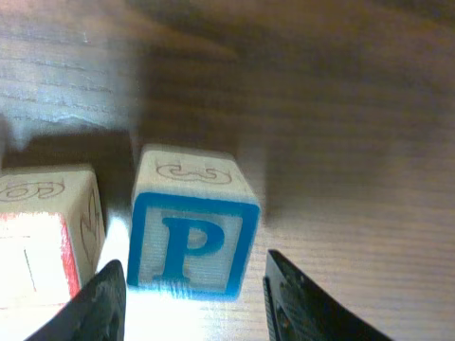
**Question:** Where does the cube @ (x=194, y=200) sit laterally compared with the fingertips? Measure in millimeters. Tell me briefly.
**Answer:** Looks like 2 millimeters right.

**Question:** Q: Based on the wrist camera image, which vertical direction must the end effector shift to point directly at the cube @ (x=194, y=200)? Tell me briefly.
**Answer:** It has to go up to point at the cube @ (x=194, y=200).

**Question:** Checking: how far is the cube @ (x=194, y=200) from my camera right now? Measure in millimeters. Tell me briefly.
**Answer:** 76 millimeters.

